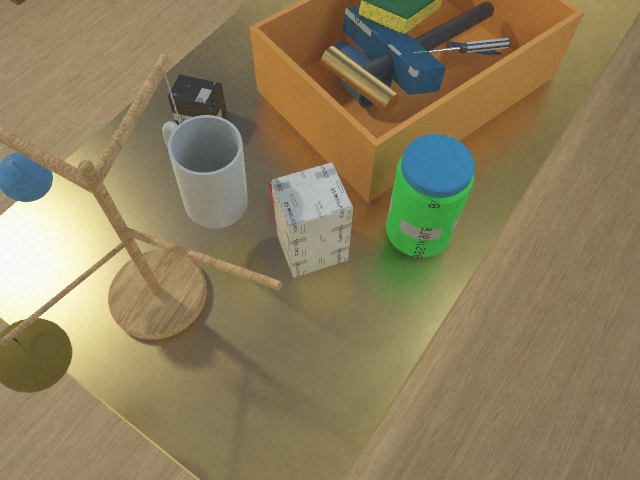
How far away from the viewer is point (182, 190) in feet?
2.044

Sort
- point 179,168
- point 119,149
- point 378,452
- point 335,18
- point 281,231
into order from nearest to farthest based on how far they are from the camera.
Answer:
point 119,149
point 179,168
point 281,231
point 335,18
point 378,452

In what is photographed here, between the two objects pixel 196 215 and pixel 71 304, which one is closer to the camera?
pixel 196 215

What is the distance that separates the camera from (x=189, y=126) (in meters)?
0.610

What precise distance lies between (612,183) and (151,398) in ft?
5.287

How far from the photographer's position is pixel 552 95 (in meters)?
0.882

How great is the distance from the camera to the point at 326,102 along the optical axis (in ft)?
2.362

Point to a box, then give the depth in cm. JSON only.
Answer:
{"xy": [312, 218], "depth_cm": 62.3}

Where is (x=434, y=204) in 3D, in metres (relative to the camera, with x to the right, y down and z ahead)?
(0.125, -0.039, 0.630)

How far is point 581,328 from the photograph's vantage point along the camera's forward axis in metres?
1.548

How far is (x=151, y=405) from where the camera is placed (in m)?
0.648

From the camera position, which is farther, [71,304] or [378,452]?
[378,452]

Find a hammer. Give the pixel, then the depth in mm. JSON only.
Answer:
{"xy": [386, 64], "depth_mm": 741}

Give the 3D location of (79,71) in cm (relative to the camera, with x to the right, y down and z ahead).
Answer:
(-83.6, -58.6, 201.2)

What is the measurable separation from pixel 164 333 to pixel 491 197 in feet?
1.515

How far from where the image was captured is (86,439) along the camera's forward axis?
1.401 meters

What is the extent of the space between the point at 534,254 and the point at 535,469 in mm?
588

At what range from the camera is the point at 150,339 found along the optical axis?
682 millimetres

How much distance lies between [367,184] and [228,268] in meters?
0.291
